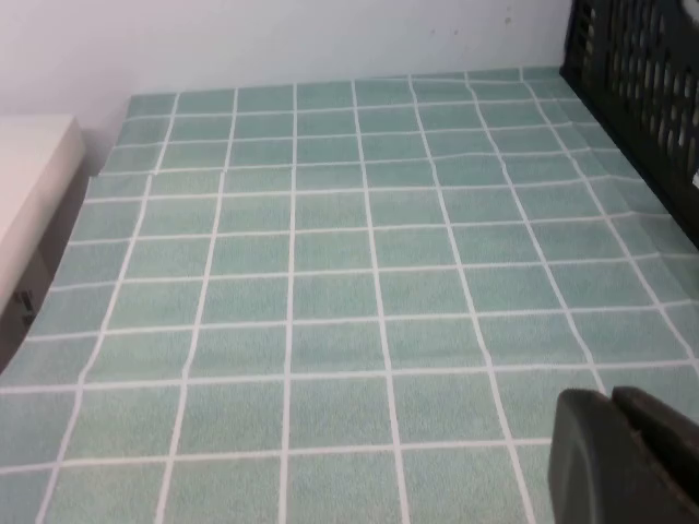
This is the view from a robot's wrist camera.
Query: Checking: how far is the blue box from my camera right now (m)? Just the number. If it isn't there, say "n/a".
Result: n/a
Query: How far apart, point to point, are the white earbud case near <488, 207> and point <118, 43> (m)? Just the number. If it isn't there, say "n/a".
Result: n/a
